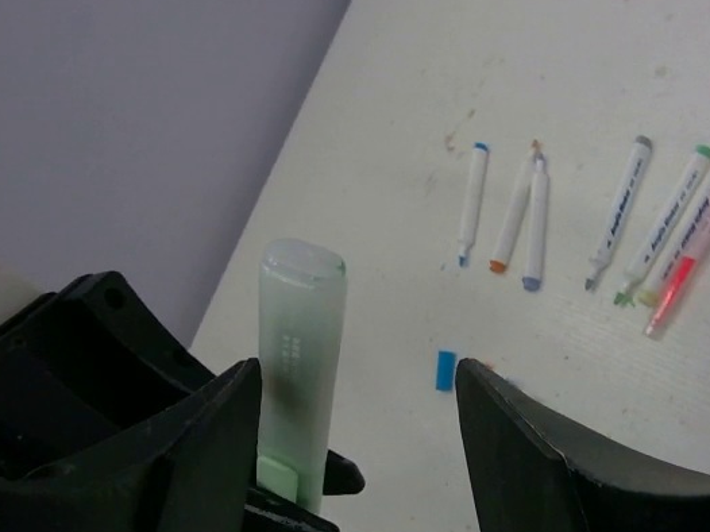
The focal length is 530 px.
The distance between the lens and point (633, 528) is 5 cm.
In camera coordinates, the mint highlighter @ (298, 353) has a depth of 14 cm.
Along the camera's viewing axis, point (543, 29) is 47 cm out.
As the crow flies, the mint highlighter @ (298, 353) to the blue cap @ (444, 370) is 30 cm.
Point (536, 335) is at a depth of 37 cm.
